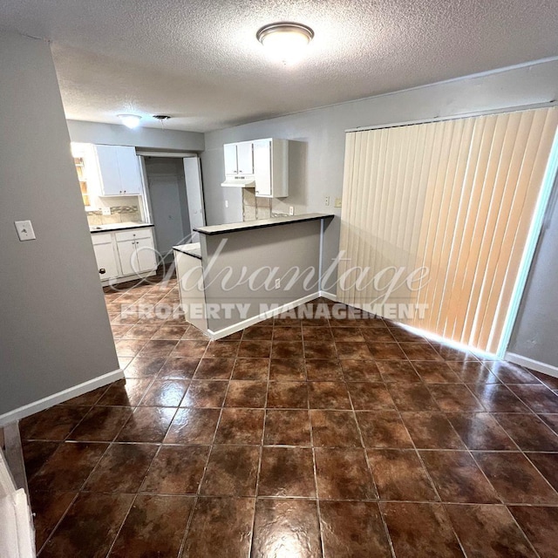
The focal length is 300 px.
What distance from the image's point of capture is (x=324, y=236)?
3.81 metres

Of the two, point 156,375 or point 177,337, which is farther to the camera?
point 177,337

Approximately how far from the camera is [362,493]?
1547mm

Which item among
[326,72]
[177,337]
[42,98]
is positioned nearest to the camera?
[42,98]

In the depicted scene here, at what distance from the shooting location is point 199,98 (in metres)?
2.96

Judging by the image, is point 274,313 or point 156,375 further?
point 274,313

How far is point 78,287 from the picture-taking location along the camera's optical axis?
209cm

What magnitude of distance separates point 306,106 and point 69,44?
232 cm

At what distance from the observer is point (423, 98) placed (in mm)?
2670

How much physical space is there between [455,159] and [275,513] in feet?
9.23

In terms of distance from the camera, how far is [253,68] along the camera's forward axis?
7.16 ft

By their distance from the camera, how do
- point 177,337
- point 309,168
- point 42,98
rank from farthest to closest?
point 309,168
point 177,337
point 42,98

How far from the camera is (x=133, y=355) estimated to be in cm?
279

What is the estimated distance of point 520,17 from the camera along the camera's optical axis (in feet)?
4.87

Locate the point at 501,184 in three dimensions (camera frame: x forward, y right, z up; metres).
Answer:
(2.33, 1.72, 0.73)

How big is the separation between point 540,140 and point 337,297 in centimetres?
240

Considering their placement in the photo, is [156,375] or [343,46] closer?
[343,46]

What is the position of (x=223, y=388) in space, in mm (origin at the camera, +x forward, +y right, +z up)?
(2352, -431, -852)

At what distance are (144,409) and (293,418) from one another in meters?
1.06

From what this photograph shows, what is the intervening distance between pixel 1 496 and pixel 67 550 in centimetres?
43

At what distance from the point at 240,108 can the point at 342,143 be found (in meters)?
1.24

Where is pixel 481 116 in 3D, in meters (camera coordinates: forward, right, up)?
(2.33, 1.56, 1.25)

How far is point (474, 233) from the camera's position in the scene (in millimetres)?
2541
